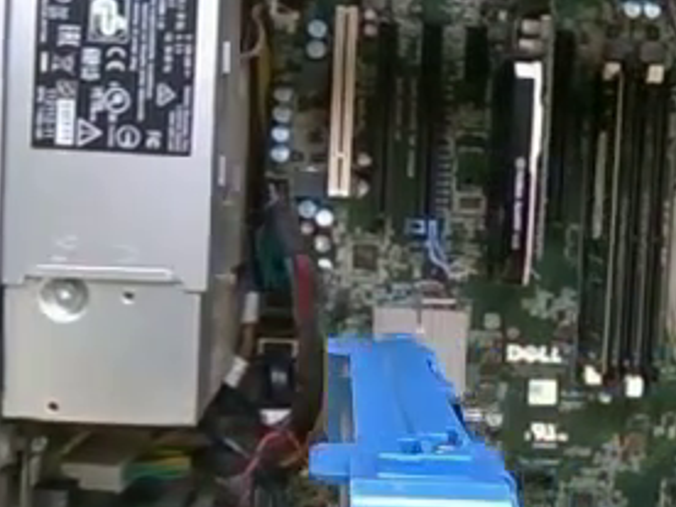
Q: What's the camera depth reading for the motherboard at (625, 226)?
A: ~46.0 cm
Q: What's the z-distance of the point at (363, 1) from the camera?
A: ~45.8 cm
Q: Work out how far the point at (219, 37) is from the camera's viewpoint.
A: ~31.6 cm
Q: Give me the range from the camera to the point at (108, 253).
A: ~30.9 cm
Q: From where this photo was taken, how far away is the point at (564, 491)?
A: ~46.7 cm
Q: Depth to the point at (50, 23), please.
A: ~30.6 cm
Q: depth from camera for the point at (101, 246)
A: ~30.9 cm
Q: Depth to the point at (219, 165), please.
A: ~32.9 cm
